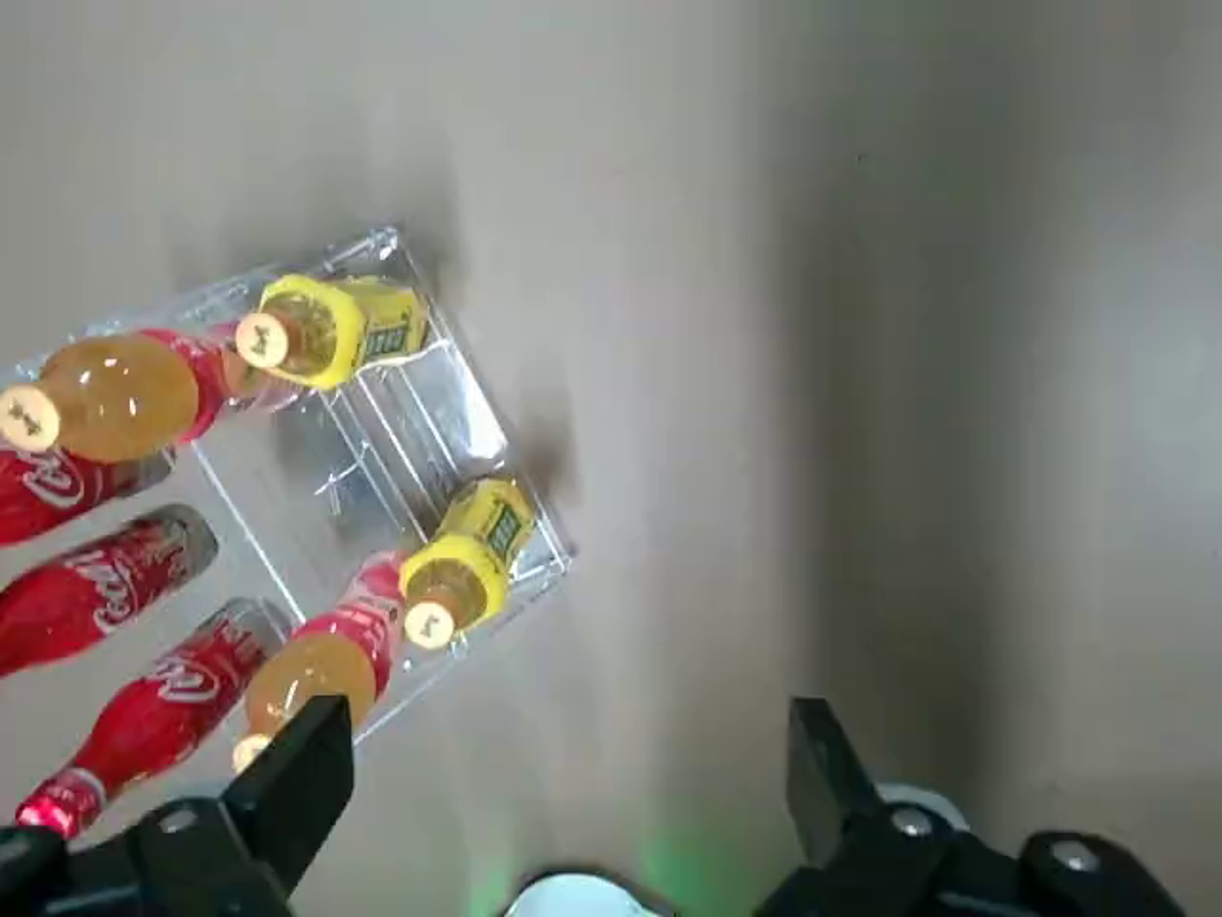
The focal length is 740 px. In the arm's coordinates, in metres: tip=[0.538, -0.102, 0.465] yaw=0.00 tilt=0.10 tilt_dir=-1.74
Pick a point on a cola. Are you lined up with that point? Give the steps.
Cola: at (79, 597)
Going straight down, the gripper lands at: (623, 404)
Gap right in the image ~ -0.274 m
Gap up in the image ~ -0.061 m
Image right, in the arm's axes = (cos(yaw), sin(yaw)) = (cos(0.00), sin(0.00)) = (1.000, 0.000)
Image up, in the arm's axes = (-sin(yaw), cos(yaw)) = (0.000, 1.000)
Move = gap right * image right + gap up * image up = -0.274 * (1.000, 0.000) + (-0.061) * (0.000, 1.000) = (-0.274, -0.061) m
Goal = tip + move = (0.538, -0.102) + (-0.274, -0.061) = (0.264, -0.163) m
Length of the move = sqrt((-0.274)**2 + (-0.061)**2) = 0.281 m
Lined up (within 0.02 m)? 0.281 >= 0.02, so no
